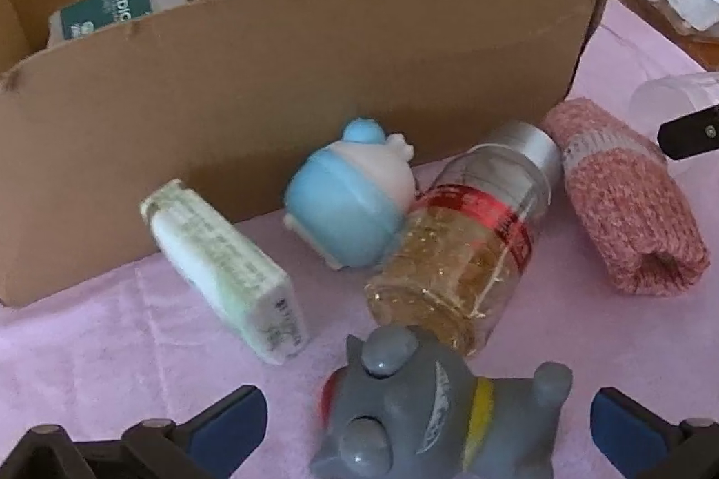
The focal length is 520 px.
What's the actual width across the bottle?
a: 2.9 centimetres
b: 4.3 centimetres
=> b
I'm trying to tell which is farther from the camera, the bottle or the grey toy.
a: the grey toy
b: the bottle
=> b
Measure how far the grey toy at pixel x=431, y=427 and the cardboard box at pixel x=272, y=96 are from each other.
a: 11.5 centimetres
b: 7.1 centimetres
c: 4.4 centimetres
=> a
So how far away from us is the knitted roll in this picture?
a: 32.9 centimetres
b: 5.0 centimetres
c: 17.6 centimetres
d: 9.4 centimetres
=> c
